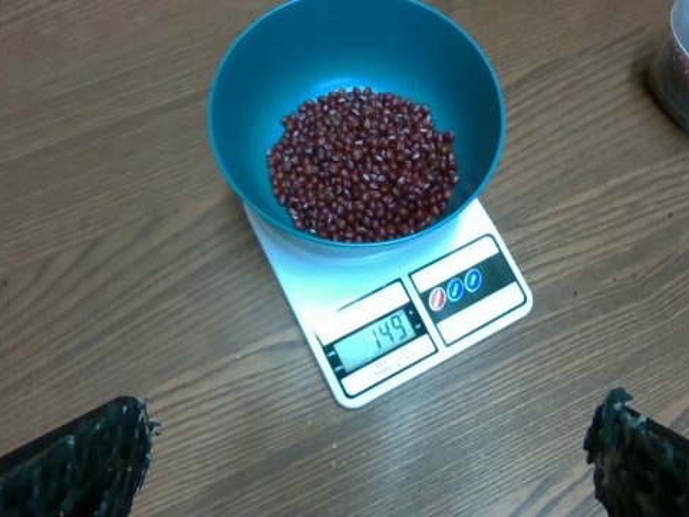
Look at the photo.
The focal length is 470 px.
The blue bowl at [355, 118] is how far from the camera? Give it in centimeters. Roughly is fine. Somewhere near 32 cm.
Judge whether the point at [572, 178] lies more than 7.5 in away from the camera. Yes
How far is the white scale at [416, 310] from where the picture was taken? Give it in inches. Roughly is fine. Estimated at 12 in.
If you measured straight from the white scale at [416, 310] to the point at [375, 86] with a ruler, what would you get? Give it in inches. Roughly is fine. Straight line: 6 in.
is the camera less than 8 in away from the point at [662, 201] No
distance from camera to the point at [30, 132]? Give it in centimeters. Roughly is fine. Depth: 39 cm.
